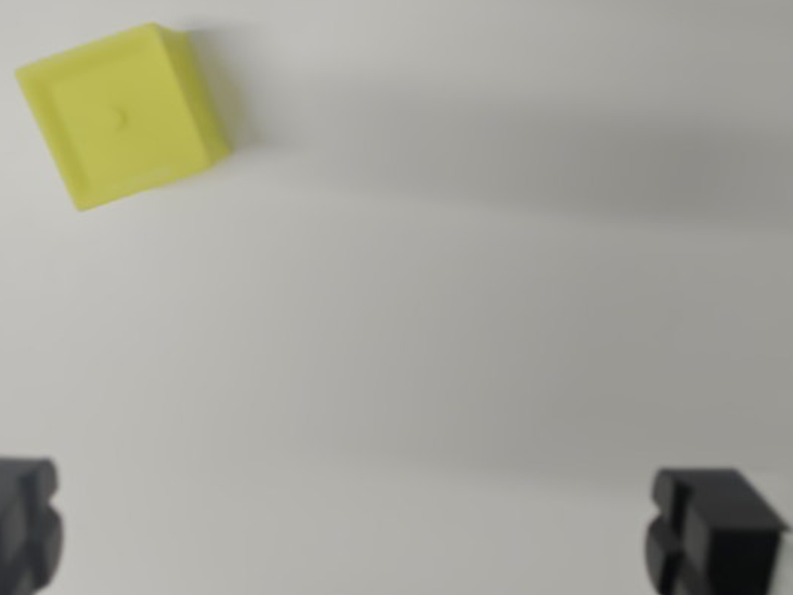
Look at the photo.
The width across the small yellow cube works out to 6.6 cm.
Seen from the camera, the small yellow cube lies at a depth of 27.9 cm.
